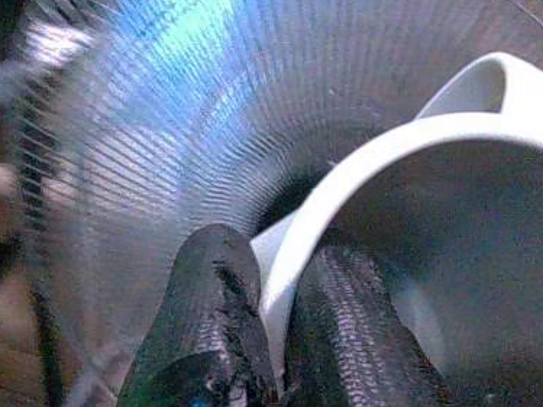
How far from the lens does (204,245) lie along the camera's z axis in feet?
0.280

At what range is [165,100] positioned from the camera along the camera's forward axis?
0.331m

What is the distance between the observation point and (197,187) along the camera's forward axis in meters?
0.348

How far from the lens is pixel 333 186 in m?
0.084

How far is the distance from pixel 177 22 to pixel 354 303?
27.4 cm

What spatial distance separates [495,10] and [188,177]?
18.7 centimetres

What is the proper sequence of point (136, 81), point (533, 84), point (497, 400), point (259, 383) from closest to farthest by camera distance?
1. point (259, 383)
2. point (533, 84)
3. point (497, 400)
4. point (136, 81)

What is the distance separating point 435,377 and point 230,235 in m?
0.037

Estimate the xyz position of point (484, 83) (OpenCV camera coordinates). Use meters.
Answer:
(0.043, -0.024, 0.123)

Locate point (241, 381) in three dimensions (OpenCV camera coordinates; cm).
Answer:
(-0.3, 1.9, 6.2)

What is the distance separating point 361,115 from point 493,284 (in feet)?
0.713

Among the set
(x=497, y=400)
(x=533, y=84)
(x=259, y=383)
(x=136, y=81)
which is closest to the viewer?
(x=259, y=383)

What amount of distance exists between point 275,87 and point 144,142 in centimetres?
8.2

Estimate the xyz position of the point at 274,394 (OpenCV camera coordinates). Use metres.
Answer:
(0.000, 0.022, 0.067)

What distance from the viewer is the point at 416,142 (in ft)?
0.284

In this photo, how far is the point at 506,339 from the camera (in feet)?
0.422

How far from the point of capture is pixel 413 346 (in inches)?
2.74

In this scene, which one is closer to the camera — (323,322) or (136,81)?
(323,322)

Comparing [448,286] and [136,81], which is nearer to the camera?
[448,286]

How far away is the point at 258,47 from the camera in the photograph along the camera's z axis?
1.064ft

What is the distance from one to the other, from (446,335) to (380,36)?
0.212 meters

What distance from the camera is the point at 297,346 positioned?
73 mm

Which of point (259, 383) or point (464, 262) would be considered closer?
point (259, 383)
